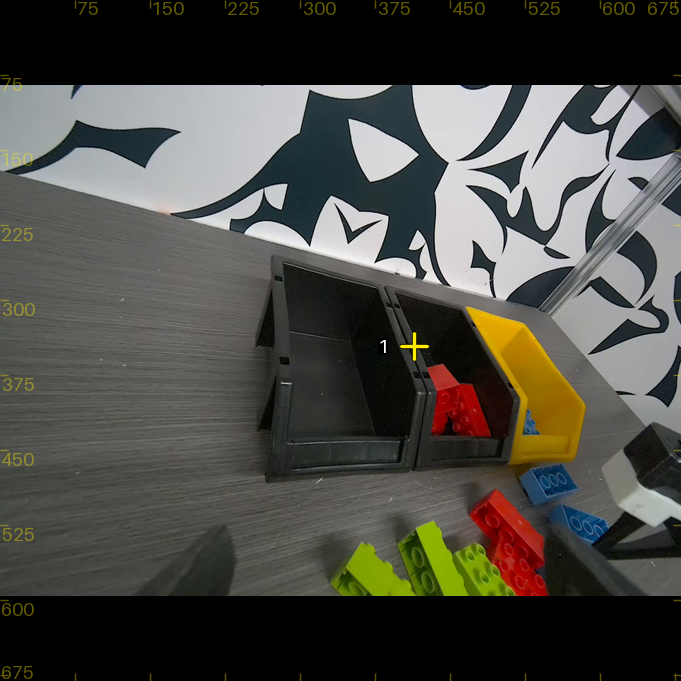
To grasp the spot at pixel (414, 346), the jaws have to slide right.
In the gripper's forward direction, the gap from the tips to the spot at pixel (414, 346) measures 22 cm.
